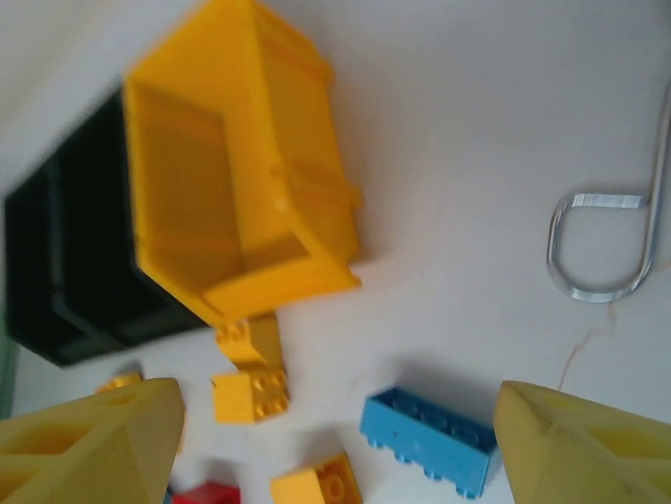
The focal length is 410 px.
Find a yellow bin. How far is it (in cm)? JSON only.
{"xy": [245, 200], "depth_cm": 31.0}
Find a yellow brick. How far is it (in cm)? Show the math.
Position in the image: (253, 394)
Opposite edges: (214, 400), (287, 391)
Size in pixels = √((287 − 214)² + (400 − 391)²) = 74 px
Real size ≈ 4.9 cm
Distance = focal length × real size ÷ size in pixels = 410 × 4.9 ÷ 74 = 27.1 cm
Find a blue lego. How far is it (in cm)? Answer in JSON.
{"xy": [455, 448], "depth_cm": 18.3}
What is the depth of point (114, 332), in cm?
33.2
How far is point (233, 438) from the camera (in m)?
0.31
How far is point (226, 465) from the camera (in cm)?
31.1
